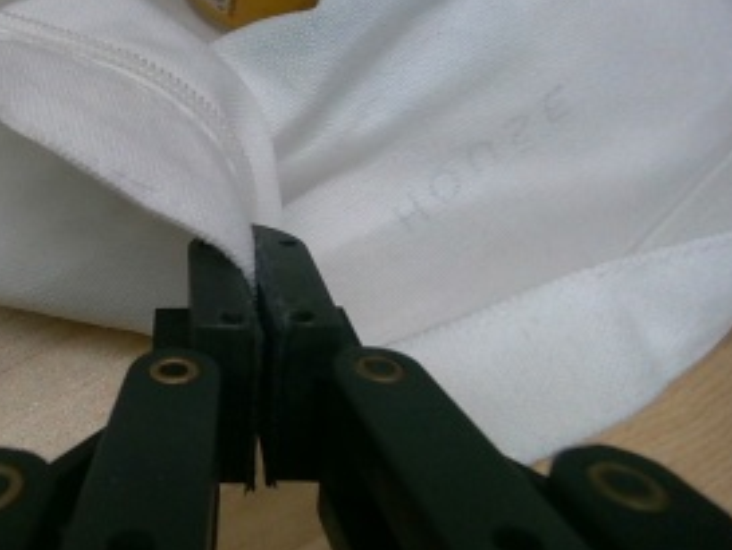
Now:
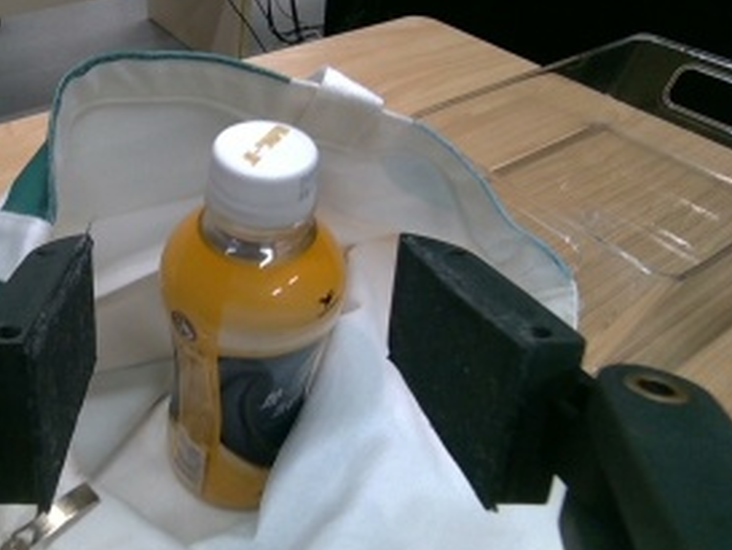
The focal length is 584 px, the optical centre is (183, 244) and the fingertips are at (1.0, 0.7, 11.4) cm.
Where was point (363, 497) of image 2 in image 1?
out of view
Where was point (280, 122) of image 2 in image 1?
out of view
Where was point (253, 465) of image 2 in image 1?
out of view
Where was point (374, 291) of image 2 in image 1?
out of view
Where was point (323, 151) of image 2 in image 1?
out of view
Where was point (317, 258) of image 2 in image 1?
out of view
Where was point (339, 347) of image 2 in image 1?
out of view
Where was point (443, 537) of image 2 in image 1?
[595, 49]
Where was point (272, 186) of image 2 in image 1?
out of view
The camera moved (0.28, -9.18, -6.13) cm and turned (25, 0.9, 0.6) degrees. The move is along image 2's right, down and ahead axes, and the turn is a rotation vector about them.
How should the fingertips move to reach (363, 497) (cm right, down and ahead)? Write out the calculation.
Match in image 1: out of view, so can't triangulate
Depth by eye ≈ 20.9 cm
Right of the camera = (x - centre x) · depth / focal length = (363 - 183) · 20.9 / 584 = 6.4 cm
Down from the camera = (y - centre y) · depth / focal length = (497 - 244) · 20.9 / 584 = 9.1 cm
Offset = (right, down, depth) - fingertips = (6.4, 9.1, 20.9) - (1.0, 0.7, 11.4) = (5.4, 8.4, 9.5) cm
Between the fingers? no
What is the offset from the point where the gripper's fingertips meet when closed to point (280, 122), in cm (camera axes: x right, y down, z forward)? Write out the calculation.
Match in image 1: out of view, so can't triangulate
Depth by eye ≈ 22.7 cm
Right of the camera = (x - centre x) · depth / focal length = (280 - 183) · 22.7 / 584 = 3.8 cm
Down from the camera = (y - centre y) · depth / focal length = (122 - 244) · 22.7 / 584 = -4.7 cm
Offset = (right, down, depth) - fingertips = (3.8, -4.7, 22.7) - (1.0, 0.7, 11.4) = (2.8, -5.4, 11.3) cm
Between the fingers? no
